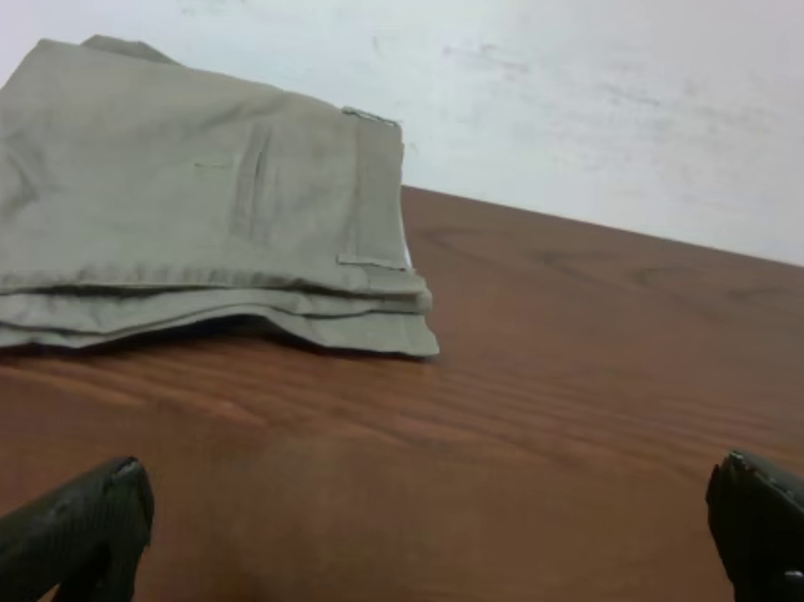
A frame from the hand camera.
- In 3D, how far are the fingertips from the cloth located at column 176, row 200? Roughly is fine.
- around 31 cm
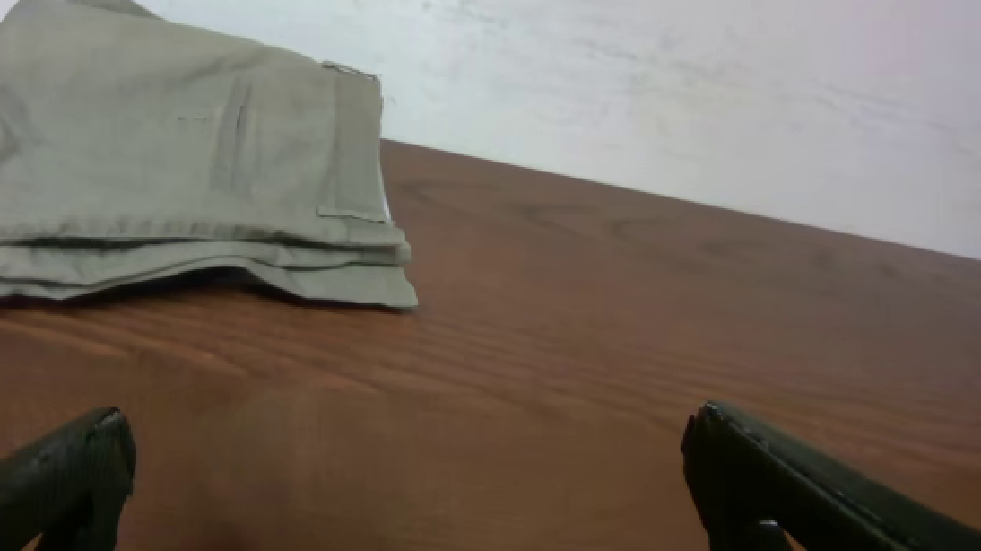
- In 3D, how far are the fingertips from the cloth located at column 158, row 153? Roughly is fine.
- around 31 cm
